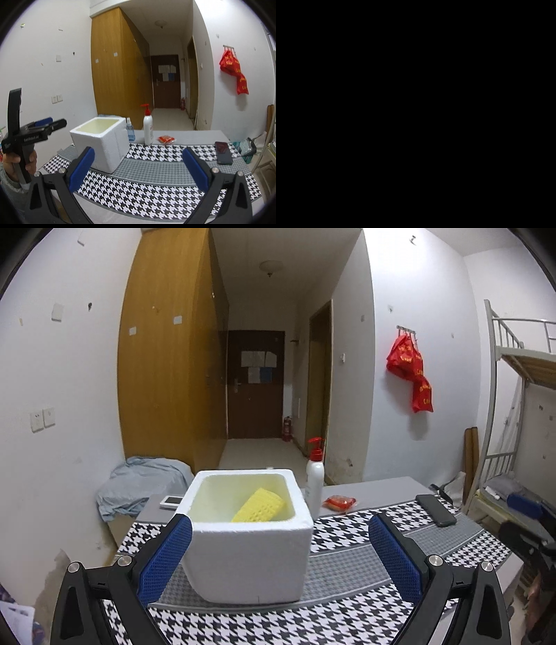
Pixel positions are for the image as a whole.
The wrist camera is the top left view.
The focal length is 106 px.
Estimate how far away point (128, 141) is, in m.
0.462
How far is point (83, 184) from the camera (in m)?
0.285
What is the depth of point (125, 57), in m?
1.476
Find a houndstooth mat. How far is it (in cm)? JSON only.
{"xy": [155, 187], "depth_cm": 27.3}
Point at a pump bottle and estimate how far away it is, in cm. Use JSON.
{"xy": [148, 127], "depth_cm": 48.4}
